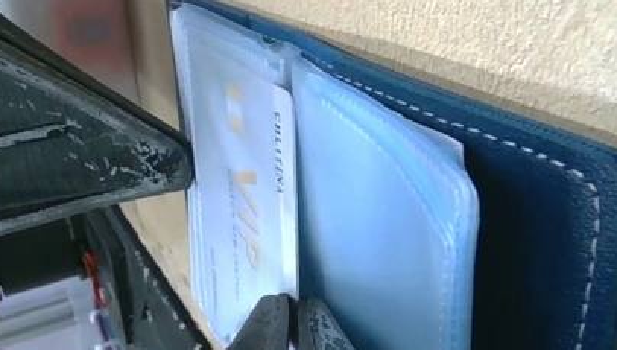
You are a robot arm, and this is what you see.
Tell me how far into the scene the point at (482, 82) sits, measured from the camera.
Roughly 0.093 m.
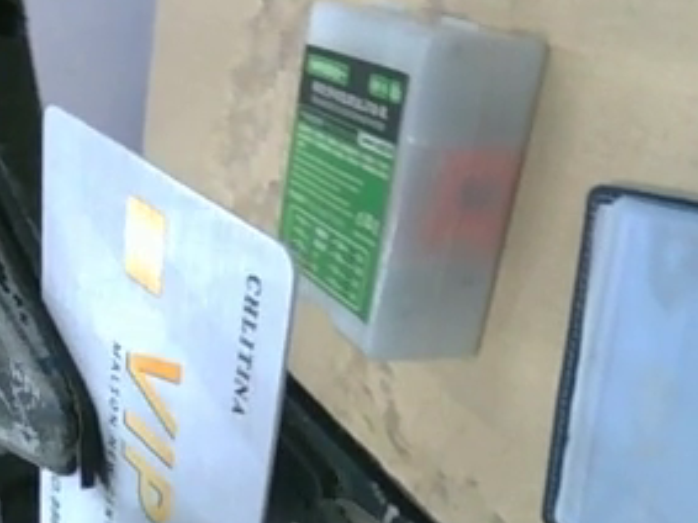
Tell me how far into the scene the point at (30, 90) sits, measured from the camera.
Roughly 0.177 m.
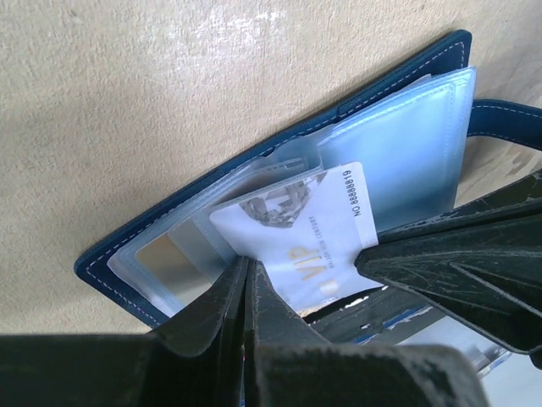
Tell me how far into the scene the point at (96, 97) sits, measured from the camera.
Roughly 0.090 m.
